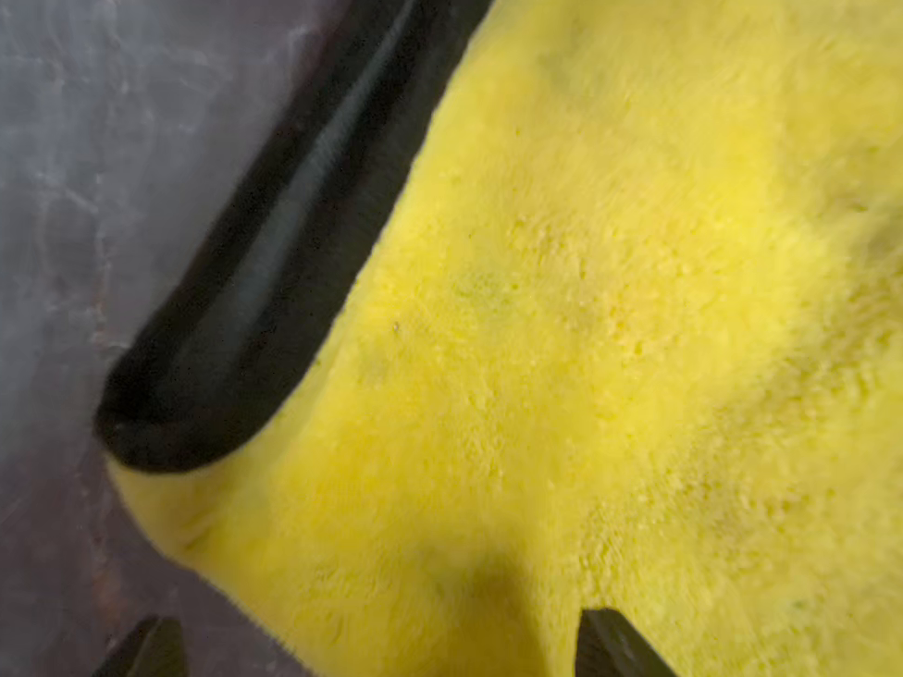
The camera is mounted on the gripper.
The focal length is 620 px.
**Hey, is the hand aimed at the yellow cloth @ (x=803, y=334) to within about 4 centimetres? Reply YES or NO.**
NO.

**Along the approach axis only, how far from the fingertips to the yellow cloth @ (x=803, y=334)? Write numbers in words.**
Three centimetres.

